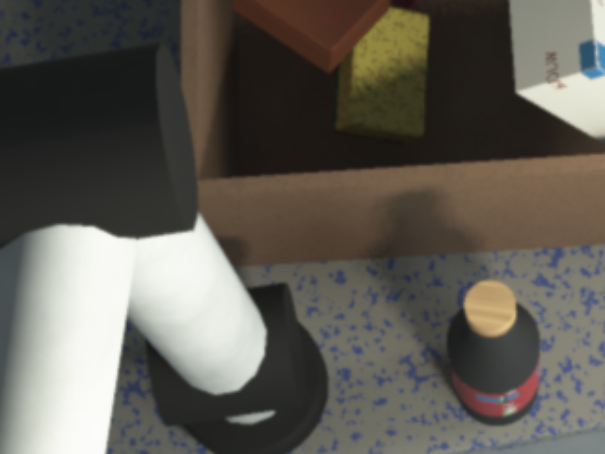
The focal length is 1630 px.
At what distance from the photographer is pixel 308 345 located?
1161 mm

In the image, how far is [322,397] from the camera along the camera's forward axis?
45.55 inches

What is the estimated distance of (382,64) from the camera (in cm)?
116.3

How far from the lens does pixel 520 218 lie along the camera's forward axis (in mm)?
1125

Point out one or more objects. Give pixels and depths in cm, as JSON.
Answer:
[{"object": "sponge", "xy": [384, 80], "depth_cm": 116.2}, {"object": "bottle", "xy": [494, 356], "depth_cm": 100.2}]

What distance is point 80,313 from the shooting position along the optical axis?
710 mm

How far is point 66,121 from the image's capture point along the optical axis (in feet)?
2.255

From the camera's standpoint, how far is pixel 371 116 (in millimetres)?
1154

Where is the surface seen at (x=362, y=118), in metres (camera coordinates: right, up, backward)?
(0.042, 0.077, -1.150)

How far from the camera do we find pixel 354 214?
110.8 cm
